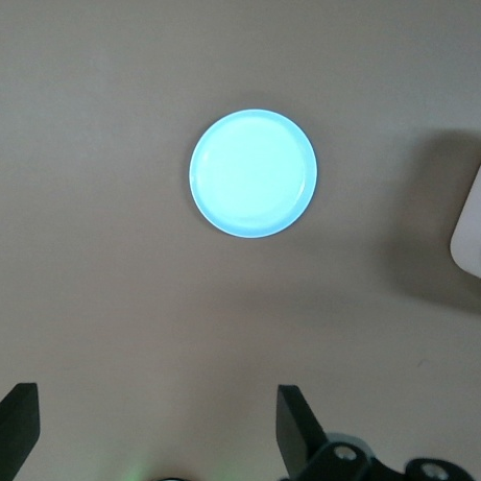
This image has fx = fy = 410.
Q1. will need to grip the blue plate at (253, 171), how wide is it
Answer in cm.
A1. 18.5 centimetres

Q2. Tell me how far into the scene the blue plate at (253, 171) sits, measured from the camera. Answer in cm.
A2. 60.5 centimetres

